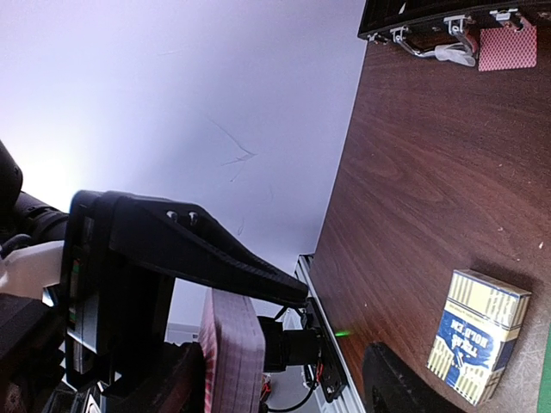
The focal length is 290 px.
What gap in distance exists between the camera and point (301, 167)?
53.9 centimetres

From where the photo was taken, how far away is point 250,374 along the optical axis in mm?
68

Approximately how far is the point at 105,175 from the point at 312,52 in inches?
17.56

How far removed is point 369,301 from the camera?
34.9cm

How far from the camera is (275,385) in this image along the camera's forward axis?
0.689 metres

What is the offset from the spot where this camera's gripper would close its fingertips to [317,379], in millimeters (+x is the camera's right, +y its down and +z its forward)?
(61, 240, 338)

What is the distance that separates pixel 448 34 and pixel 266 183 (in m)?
0.398

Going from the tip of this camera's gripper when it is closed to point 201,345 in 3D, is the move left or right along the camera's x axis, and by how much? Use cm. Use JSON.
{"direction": "left", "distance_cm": 3.0}

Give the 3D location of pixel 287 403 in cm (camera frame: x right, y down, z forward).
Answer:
(1.9, 47.2, 58.1)

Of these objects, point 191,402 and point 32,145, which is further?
point 32,145

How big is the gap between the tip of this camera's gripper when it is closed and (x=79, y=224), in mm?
96

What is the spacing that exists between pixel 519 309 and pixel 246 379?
0.183 metres

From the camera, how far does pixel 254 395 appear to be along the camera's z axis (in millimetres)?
69

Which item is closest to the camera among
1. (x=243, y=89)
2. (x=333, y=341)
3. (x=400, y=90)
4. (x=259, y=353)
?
(x=259, y=353)

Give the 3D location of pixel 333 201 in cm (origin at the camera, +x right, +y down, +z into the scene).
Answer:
(9.3, -0.5, 50.0)

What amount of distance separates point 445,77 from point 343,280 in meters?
0.313

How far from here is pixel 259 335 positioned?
2.88 inches

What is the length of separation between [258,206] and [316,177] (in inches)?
4.88

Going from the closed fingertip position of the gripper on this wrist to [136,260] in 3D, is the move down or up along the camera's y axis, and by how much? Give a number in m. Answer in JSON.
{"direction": "up", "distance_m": 0.034}

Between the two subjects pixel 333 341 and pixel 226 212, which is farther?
pixel 226 212

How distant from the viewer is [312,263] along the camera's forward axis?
0.562 metres

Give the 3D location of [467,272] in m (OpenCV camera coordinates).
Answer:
(0.146, 0.053, 0.192)

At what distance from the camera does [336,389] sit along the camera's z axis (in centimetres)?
36.9

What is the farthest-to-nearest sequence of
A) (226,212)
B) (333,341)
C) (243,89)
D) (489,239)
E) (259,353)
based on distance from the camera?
1. (226,212)
2. (243,89)
3. (333,341)
4. (489,239)
5. (259,353)

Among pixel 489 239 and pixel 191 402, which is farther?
pixel 489 239

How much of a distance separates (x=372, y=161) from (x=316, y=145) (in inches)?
6.23

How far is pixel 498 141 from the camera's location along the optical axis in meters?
0.184
